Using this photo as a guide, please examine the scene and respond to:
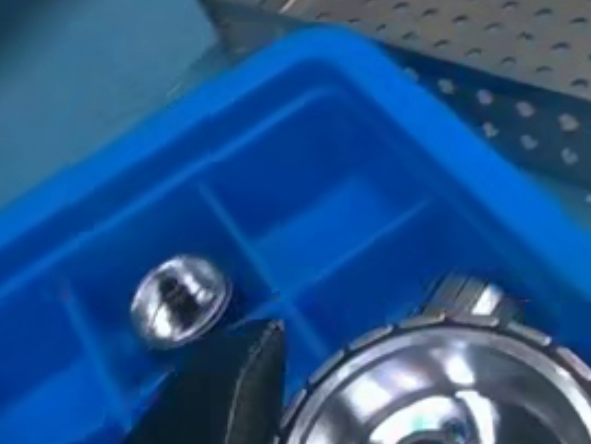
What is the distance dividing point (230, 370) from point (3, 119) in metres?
0.33

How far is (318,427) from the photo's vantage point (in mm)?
90

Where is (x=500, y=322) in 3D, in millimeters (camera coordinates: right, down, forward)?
(22, 11, 89)

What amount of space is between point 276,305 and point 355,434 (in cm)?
13.9

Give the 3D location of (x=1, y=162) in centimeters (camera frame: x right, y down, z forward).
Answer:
(-12.2, -2.4, 37.0)

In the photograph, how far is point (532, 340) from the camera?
88 mm

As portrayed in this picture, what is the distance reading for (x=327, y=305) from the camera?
0.23m

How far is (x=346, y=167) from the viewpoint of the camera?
0.28 meters

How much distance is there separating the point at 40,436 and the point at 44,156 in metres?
0.14

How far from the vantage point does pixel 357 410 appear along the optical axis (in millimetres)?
91

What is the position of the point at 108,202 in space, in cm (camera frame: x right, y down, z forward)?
(-5.4, -0.5, 25.7)

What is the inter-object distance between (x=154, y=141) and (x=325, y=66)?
0.179 ft

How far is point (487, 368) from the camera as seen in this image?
8.9 cm

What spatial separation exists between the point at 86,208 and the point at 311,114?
0.07m

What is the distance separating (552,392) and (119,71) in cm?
32.6

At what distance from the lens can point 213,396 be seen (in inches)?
3.43

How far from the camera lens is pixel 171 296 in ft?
0.83

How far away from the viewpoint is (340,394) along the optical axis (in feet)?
0.30
